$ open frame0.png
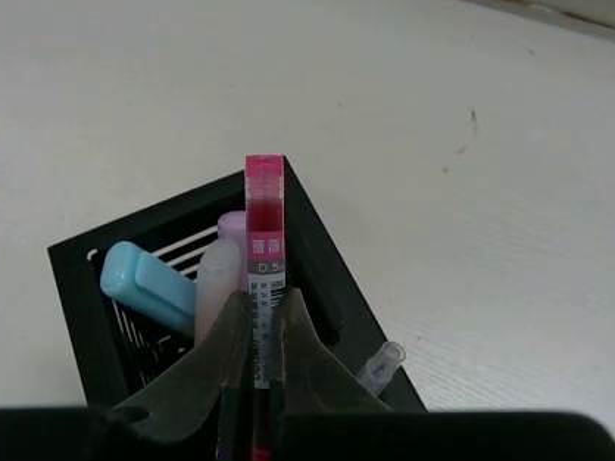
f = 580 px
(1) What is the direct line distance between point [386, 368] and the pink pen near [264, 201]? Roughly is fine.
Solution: about 78 millimeters
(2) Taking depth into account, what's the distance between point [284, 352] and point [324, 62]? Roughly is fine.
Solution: about 386 millimeters
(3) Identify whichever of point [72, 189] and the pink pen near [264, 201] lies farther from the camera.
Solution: point [72, 189]
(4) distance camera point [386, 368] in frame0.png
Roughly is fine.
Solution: about 190 millimeters
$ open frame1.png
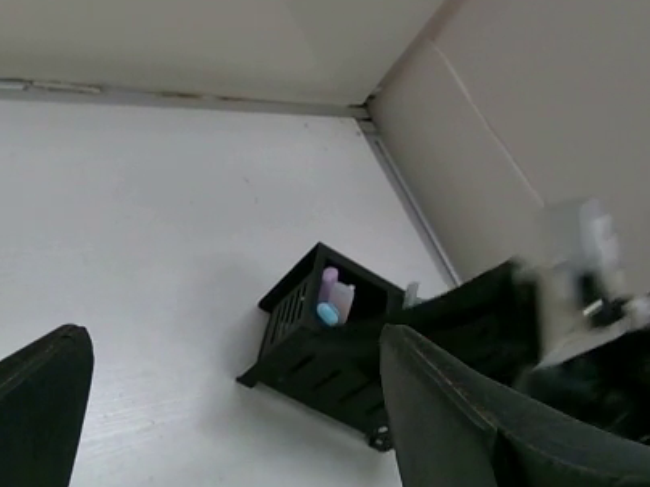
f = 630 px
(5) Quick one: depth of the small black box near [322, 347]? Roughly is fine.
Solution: about 564 millimeters
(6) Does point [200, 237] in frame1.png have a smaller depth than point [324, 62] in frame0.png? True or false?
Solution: false
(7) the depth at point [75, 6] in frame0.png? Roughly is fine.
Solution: about 502 millimeters
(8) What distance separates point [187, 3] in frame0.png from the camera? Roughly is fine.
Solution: about 496 millimeters
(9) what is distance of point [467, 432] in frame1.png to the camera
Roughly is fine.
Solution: about 89 millimeters
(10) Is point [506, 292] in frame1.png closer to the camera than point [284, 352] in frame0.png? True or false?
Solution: false
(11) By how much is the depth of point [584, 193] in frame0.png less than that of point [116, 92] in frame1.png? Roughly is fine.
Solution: 379 millimeters
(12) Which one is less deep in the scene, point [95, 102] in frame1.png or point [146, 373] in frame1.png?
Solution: point [146, 373] in frame1.png
